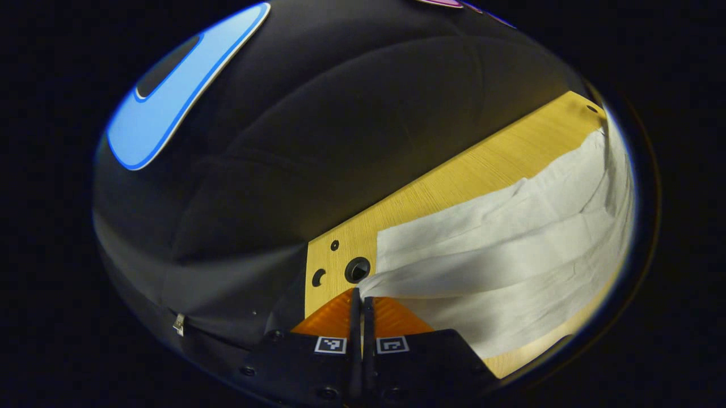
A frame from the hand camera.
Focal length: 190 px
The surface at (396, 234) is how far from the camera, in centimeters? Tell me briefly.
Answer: Somewhere near 30cm.
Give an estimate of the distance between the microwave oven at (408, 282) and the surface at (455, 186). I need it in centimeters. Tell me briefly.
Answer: This photo doesn't show any microwave oven.
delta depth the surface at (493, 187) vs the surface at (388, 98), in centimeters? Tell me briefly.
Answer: The surface at (493, 187) is 7cm farther back.
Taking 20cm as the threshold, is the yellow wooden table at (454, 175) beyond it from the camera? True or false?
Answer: True
